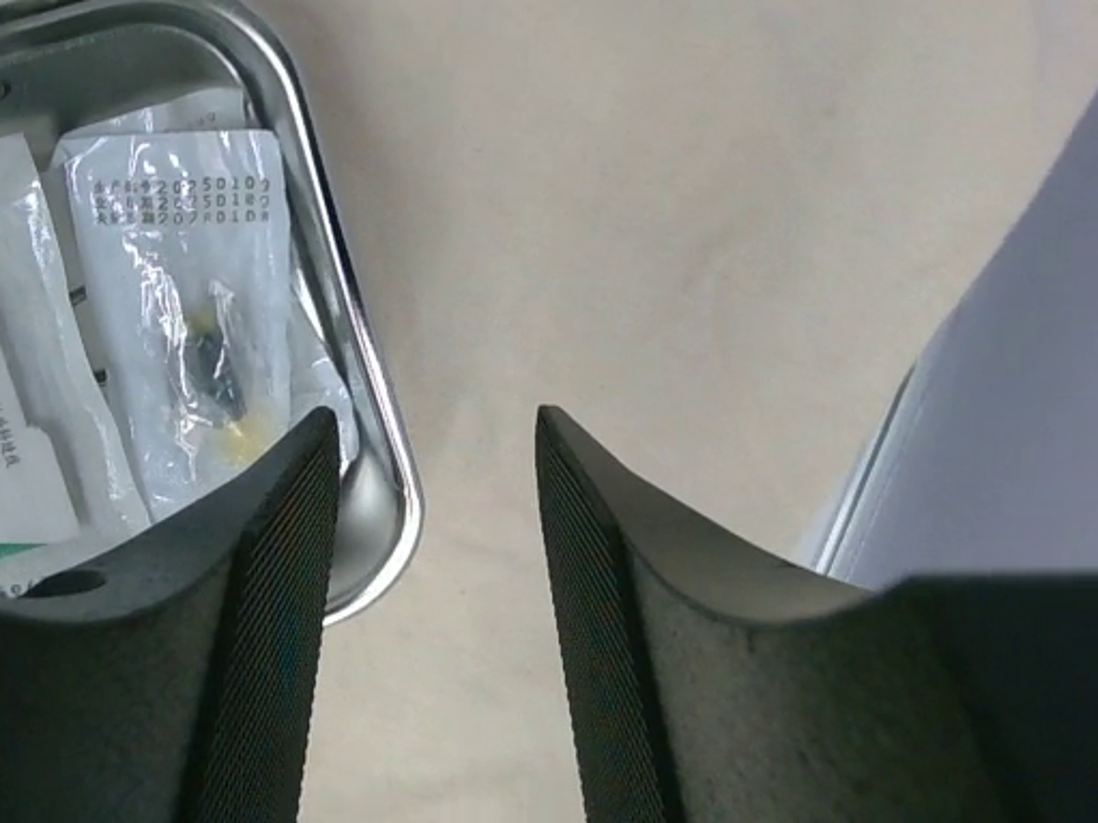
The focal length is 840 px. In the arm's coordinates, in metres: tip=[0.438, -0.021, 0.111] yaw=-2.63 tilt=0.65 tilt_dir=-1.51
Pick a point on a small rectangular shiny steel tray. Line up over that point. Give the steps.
Small rectangular shiny steel tray: at (50, 63)
Where the gripper would land: (341, 297)
Offset right in the image ~ -0.066 m
Offset up in the image ~ 0.061 m
Image right, in the arm's axes = (cos(yaw), sin(yaw)) = (cos(-2.63), sin(-2.63)) = (-0.872, -0.490)
Image up, in the arm's axes = (-sin(yaw), cos(yaw)) = (0.490, -0.872)
Move = offset right * image right + offset up * image up = -0.066 * (-0.872, -0.490) + 0.061 * (0.490, -0.872) = (0.087, -0.021) m
New position = tip + move = (0.438, -0.021) + (0.087, -0.021) = (0.525, -0.042) m
Length of the move = sqrt(0.087**2 + (-0.021)**2) = 0.089 m
Already lined up (within 0.02 m)? 0.089 >= 0.02, so no
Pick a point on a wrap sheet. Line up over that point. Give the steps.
Wrap sheet: at (695, 84)
Where the gripper would land: (341, 297)
Offset right in the image ~ 0.110 m
Offset up in the image ~ 0.054 m
Image right, in the arm's axes = (cos(yaw), sin(yaw)) = (cos(-2.63), sin(-2.63)) = (-0.872, -0.490)
Image up, in the arm's axes = (-sin(yaw), cos(yaw)) = (0.490, -0.872)
Move = offset right * image right + offset up * image up = 0.110 * (-0.872, -0.490) + 0.054 * (0.490, -0.872) = (-0.069, -0.101) m
New position = tip + move = (0.438, -0.021) + (-0.069, -0.101) = (0.369, -0.122) m
Length of the move = sqrt((-0.069)**2 + (-0.101)**2) = 0.122 m
Already lined up (within 0.02 m)? 0.122 >= 0.02, so no
